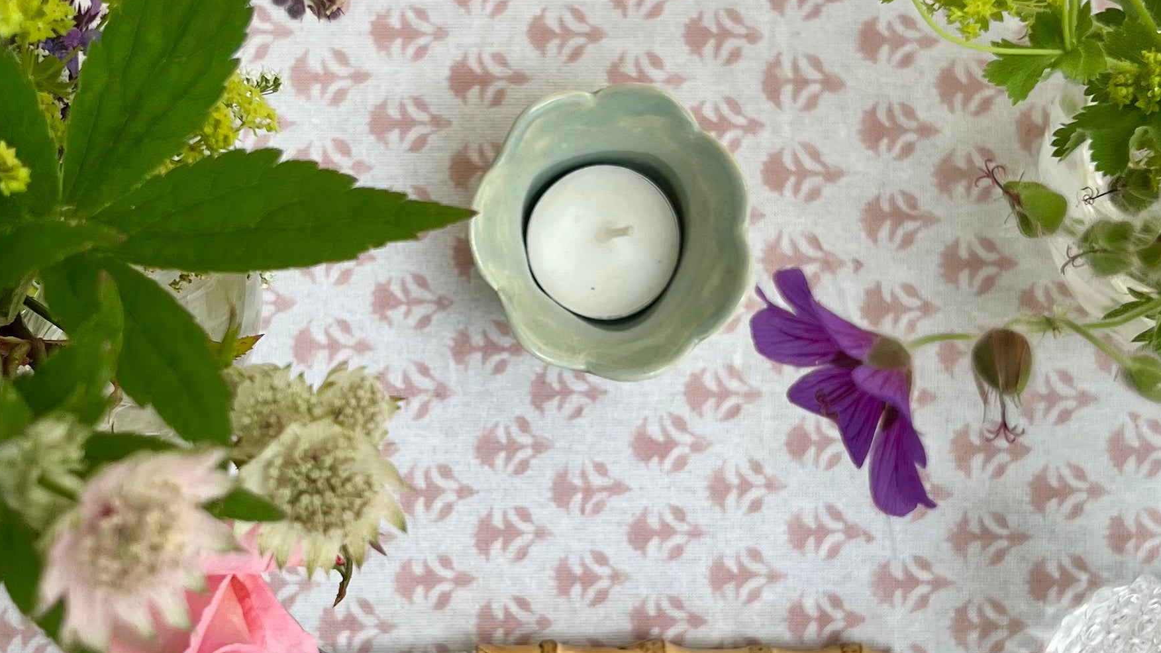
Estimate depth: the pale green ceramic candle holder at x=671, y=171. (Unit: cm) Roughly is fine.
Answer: 56cm.
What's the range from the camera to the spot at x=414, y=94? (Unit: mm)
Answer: 570mm.
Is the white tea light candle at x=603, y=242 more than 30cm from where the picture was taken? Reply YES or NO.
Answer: YES.
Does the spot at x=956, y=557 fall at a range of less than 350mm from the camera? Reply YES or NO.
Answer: NO.
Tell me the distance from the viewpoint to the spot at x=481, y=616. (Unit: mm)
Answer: 567mm.
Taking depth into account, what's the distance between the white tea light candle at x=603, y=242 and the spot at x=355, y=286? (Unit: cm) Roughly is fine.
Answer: 6cm.
